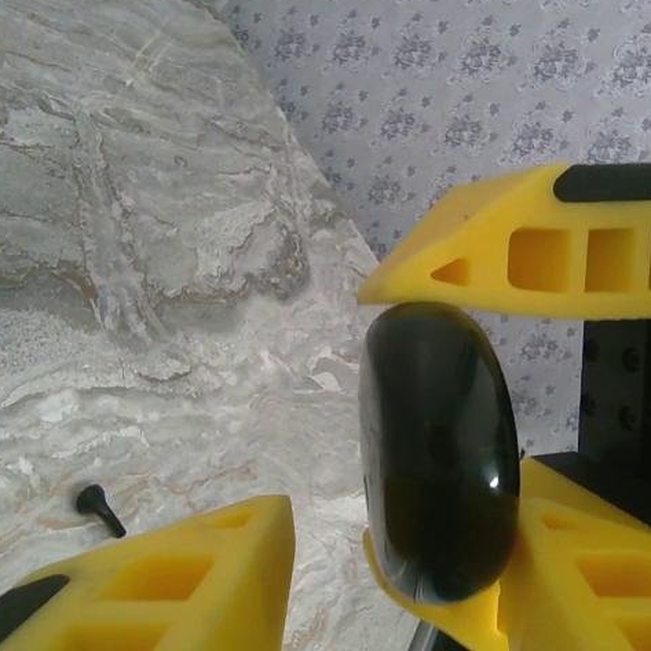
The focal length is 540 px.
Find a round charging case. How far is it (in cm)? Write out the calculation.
Position in the image: (438, 452)
Opposite edges: (434, 304), (445, 603)
Size in the image = sqrt((445 - 434)^2 + (603 - 304)^2) = 299 px
Actual size ≈ 4.2 cm
Distance from the camera = focal length * actual size / size in the image = 540 * 4.2 / 299 = 7.6 cm
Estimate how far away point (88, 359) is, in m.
0.324
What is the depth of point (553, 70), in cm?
59.8
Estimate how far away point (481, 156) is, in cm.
65.1
